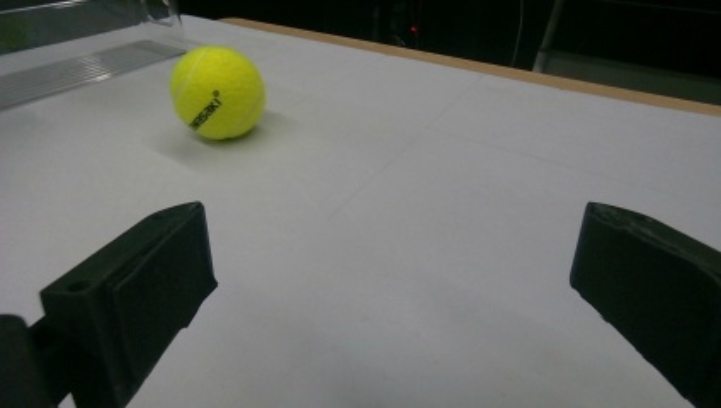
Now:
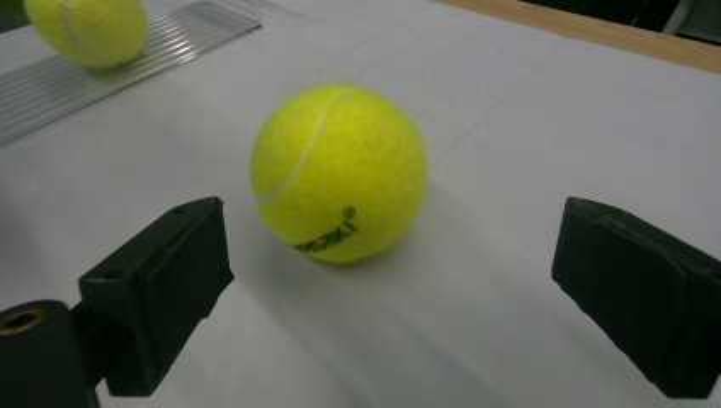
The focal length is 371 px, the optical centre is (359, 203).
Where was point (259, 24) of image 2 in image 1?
[185, 51]
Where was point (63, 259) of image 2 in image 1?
[53, 153]
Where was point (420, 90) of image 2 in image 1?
[287, 79]
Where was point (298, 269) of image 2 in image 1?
[199, 148]
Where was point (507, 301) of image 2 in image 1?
[309, 150]
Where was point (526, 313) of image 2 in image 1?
[318, 153]
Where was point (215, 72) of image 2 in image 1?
[152, 75]
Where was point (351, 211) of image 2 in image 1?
[217, 92]
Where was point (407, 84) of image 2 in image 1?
[280, 76]
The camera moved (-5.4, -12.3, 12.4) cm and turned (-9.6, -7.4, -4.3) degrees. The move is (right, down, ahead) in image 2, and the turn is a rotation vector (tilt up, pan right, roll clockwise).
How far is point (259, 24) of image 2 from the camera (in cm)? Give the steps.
In image 1: (185, 51)
Lens distortion: small
Corrected for the turn = (185, 51) rotated by (9.6, 7.4, 4.3) degrees = (242, -29)
Shift in y = -29 - 24 = -53 px
Pixels from centre = -29 - 203 = -232 px
Depth = (focal length * move down - pixels from centre * move ahead) / shift = (371 * (-12.3) - (-232) * 12.4) / (-53) = (-4563.3 - (-2876.8)) / (-53) = -1686.5 / (-53) = 31.8 cm
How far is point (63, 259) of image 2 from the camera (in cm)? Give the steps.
In image 1: (53, 153)
Lens distortion: small
Corrected for the turn = (53, 153) rotated by (9.6, 7.4, 4.3) degrees = (122, 75)
Shift in y = 75 - 259 = -184 px
Pixels from centre = 75 - 203 = -128 px
Depth = (focal length * move down - pixels from centre * move ahead) / shift = (371 * (-12.3) - (-128) * 12.4) / (-184) = (-4563.3 - (-1587.2)) / (-184) = -2976.1 / (-184) = 16.2 cm
